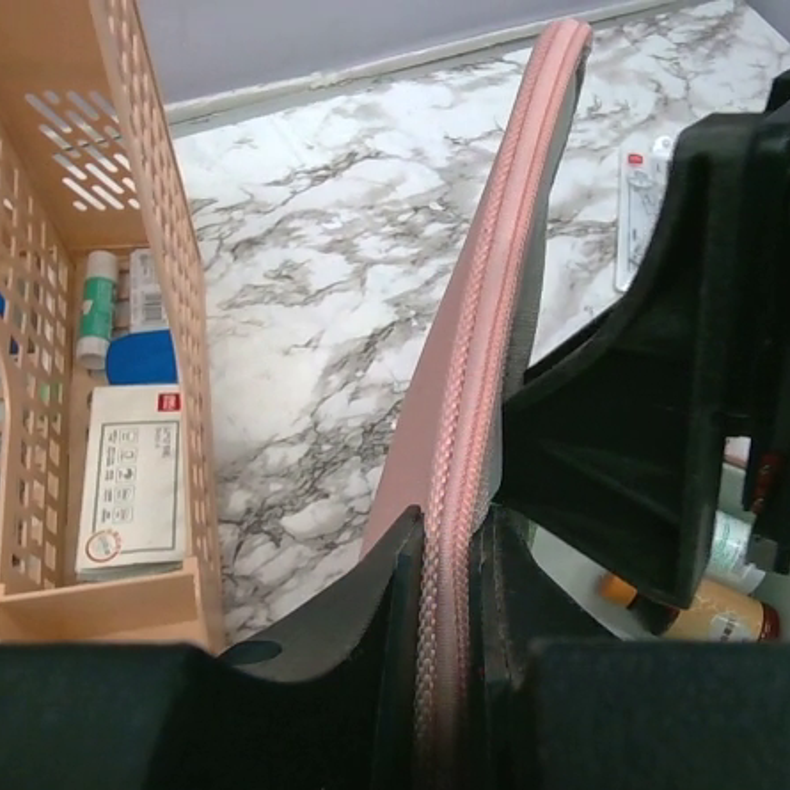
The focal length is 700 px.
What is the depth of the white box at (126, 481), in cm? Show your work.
True size ~ 5.2 cm
Edges: (84, 481), (185, 481)
Size in the image = 185 - 84 = 101 px
Distance from the camera = focal length * true size / size in the image = 700 * 5.2 / 101 = 36.0 cm
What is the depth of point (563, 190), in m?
0.604
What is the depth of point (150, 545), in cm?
36.4
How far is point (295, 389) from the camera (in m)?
0.468
